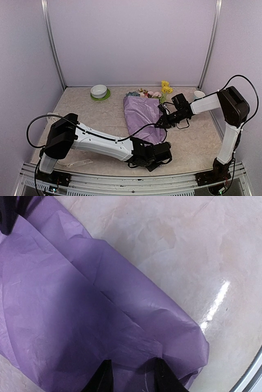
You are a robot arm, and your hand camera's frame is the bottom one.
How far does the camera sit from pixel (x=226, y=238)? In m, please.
~0.094 metres

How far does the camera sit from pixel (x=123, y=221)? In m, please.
~0.114 metres

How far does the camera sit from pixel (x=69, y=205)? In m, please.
~0.129 metres

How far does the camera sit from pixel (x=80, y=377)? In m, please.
~0.108 metres

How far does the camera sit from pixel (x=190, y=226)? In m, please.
~0.101 metres

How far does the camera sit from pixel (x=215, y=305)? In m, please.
~0.094 metres

